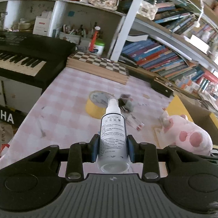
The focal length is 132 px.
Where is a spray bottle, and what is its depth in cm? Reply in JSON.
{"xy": [113, 135], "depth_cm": 13.2}
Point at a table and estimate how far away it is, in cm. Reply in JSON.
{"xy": [61, 112], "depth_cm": 33.7}
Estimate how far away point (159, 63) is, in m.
0.767
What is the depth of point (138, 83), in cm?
67.9
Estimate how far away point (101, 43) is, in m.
0.693
